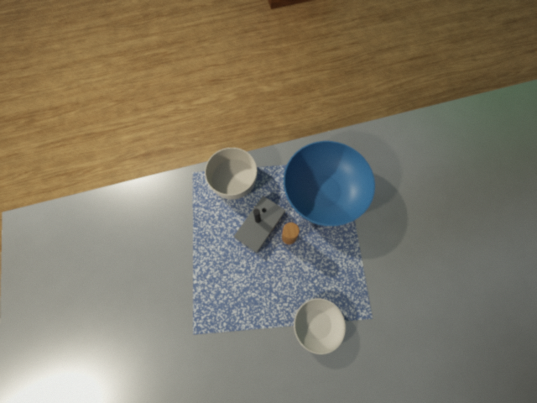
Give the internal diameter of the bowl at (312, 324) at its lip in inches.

3.8 in

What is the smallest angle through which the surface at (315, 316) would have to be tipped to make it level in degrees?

0°

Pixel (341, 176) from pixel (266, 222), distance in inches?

8.3 in

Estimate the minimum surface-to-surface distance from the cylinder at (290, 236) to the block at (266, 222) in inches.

0.9 in

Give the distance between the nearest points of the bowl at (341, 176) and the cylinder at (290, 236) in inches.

0.9 in

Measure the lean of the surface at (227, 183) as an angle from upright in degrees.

90°

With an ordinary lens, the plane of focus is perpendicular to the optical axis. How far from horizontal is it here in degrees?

18°

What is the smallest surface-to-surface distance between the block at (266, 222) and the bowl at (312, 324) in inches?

5.5 in

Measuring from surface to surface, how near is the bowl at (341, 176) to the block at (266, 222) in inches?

0.9 in

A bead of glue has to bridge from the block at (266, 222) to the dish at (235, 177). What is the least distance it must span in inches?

1.2 in

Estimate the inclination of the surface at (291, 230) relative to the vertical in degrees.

90°

